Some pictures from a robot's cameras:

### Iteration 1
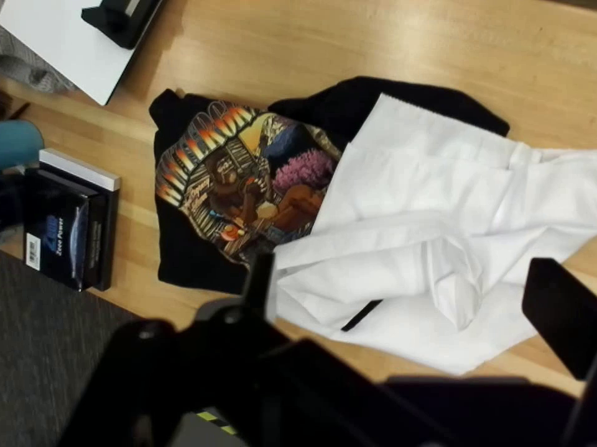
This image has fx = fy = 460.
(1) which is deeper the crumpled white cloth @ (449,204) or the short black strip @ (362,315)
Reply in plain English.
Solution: The short black strip sits farther back.
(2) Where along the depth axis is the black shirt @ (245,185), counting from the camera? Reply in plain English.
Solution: 56.7 centimeters.
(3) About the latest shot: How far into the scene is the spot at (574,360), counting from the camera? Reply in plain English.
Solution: Looks like 12.8 centimeters.
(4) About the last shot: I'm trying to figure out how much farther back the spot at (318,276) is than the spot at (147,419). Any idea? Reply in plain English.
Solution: Around 48.5 centimeters, I think.

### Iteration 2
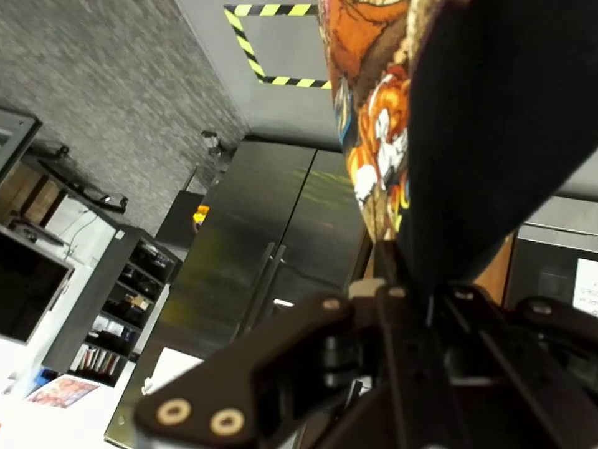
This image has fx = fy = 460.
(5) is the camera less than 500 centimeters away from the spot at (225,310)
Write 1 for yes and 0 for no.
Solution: 1
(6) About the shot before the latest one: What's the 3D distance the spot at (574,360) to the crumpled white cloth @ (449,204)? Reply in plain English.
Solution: About 38.9 centimeters.

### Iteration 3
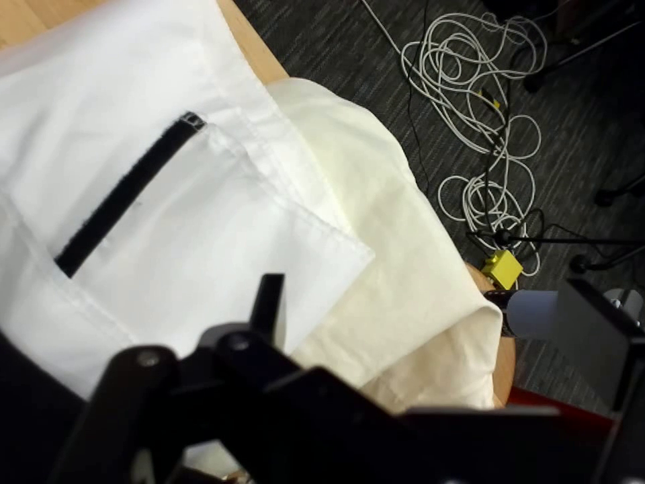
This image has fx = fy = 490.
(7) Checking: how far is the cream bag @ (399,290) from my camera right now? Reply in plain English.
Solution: 30.0 centimeters or so.
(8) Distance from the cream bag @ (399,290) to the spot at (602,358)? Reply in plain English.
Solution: Roughly 17.1 centimeters.
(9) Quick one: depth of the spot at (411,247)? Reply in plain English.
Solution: Depth: 31.2 centimeters.
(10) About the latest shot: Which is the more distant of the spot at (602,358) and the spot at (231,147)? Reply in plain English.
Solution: The more distant is the spot at (231,147).
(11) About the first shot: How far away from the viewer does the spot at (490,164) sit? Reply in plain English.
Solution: Estimated at 47.9 centimeters.
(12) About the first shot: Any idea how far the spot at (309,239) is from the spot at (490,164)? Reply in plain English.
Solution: The distance is about 21.7 centimeters.
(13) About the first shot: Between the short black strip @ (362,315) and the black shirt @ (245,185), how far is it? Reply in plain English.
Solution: It's about 23.1 centimeters.
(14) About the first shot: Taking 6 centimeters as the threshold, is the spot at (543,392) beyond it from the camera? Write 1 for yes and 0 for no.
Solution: 1
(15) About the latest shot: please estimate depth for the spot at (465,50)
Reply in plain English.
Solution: About 162.6 centimeters.
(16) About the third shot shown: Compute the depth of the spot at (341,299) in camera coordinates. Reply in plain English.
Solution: The depth is 29.8 centimeters.
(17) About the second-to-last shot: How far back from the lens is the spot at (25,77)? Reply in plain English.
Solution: That's 294.2 centimeters.
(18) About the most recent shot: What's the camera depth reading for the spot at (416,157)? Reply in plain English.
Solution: Roughly 152.1 centimeters from the viewpoint.
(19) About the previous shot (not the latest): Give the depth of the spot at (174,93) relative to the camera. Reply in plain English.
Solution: Close to 264.6 centimeters.
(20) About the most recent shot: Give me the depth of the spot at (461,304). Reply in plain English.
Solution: It's 29.7 centimeters away.
